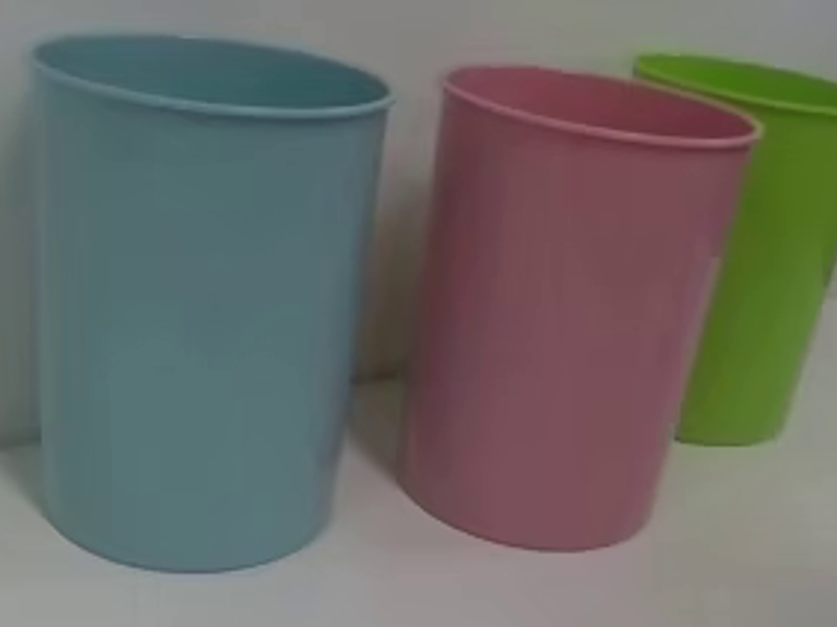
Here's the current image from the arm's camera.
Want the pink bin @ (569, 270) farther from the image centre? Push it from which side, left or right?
left
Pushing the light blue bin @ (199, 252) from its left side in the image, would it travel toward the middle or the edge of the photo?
the middle
